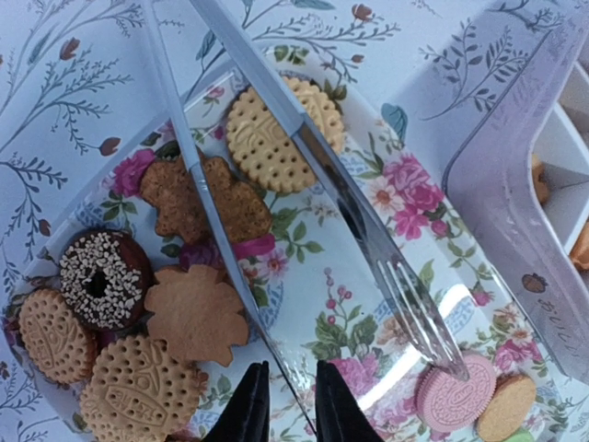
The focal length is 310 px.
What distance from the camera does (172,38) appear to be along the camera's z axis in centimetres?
13.4

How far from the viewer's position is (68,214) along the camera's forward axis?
129mm

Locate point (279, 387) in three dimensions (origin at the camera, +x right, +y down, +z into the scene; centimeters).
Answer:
(-0.6, 7.6, 12.6)

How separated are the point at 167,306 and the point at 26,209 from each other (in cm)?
10.4

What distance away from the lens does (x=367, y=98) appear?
0.136 meters

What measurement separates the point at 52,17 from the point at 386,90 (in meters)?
0.209

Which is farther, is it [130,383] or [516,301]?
[516,301]

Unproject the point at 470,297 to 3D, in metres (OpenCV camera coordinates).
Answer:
(0.087, 0.039, 0.132)

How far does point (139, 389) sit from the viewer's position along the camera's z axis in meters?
0.106

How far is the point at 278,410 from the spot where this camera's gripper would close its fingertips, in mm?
50

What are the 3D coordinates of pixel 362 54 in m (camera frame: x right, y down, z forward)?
(0.034, -0.079, 0.137)

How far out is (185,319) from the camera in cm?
11.3

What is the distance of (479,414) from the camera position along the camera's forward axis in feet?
0.404

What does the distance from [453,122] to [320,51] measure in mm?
74

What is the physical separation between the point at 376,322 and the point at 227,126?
10.4cm

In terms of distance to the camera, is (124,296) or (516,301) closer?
(124,296)

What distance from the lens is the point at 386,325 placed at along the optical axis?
12.9 centimetres

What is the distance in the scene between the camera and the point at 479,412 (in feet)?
0.403

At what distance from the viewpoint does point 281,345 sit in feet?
0.417

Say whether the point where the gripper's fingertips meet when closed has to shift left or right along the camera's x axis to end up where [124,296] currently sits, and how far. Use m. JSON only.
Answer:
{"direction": "left", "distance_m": 0.067}

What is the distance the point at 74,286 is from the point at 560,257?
18.7cm

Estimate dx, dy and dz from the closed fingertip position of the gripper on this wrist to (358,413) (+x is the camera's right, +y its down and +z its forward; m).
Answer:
(0.015, -0.005, -0.031)

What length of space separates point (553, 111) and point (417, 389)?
138 millimetres

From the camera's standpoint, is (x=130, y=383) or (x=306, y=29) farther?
(x=306, y=29)

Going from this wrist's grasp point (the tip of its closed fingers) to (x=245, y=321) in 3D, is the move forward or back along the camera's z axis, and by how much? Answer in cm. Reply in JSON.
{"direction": "forward", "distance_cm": 2.0}
